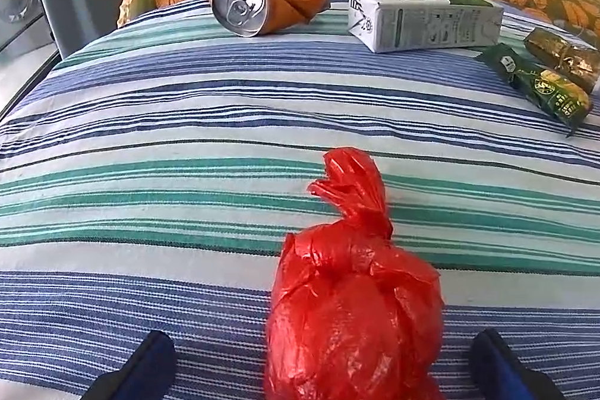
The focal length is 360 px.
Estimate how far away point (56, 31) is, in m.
1.049
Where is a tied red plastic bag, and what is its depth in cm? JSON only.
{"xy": [355, 363], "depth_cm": 7.8}
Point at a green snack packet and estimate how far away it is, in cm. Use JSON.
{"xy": [542, 87], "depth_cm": 18.6}
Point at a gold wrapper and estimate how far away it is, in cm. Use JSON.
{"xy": [572, 60], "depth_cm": 21.7}
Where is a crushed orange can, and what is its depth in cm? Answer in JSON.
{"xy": [260, 3], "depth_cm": 22.2}
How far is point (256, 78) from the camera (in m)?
0.207
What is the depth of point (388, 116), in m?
0.184
